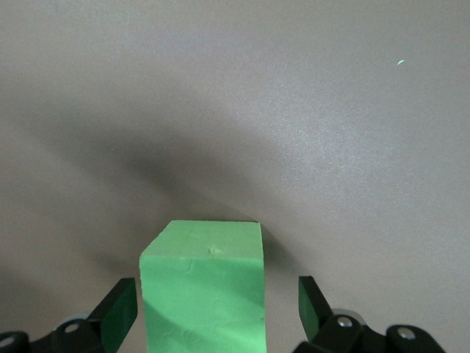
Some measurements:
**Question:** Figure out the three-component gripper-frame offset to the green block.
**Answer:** 5 mm left; 23 mm up; 33 mm back

